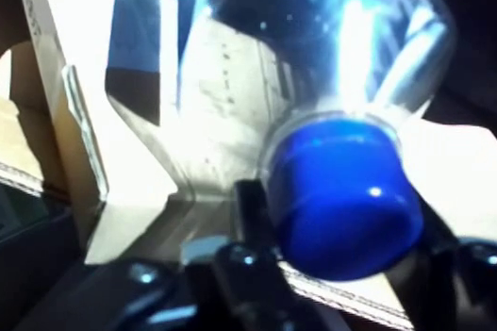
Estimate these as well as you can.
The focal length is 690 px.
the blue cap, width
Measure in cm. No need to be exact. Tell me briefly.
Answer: In reality, the blue cap is 3 centimeters wide.
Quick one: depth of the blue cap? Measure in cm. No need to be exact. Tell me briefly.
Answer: The estimated depth of the blue cap from the camera is 14 centimeters.
